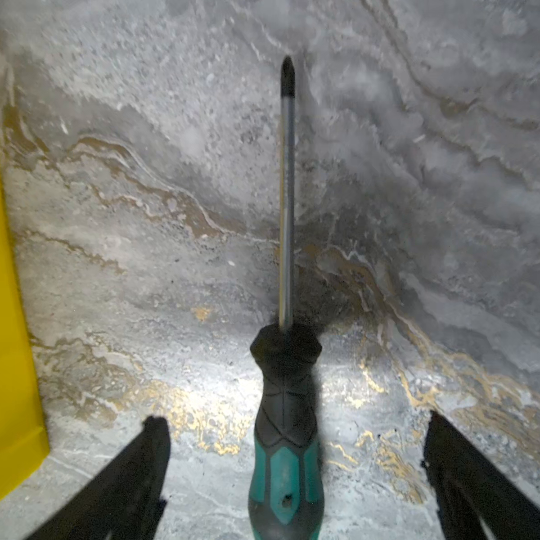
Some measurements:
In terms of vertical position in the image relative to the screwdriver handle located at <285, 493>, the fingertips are further up.
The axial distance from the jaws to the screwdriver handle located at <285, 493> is 0.6 centimeters.
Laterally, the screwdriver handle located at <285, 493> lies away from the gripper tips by 0.5 centimeters to the left.
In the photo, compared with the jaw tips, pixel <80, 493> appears lower.
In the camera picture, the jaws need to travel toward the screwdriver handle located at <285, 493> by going down.
